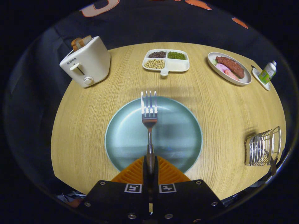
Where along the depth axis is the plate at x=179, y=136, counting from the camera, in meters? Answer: 0.209 meters
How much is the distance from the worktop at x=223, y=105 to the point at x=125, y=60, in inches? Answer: 16.5 inches
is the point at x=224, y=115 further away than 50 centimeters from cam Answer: no
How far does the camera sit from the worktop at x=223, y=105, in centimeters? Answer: 23.0 centimeters
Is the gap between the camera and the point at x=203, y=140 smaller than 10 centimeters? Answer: no
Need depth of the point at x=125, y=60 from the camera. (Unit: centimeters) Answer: 38.5 centimeters
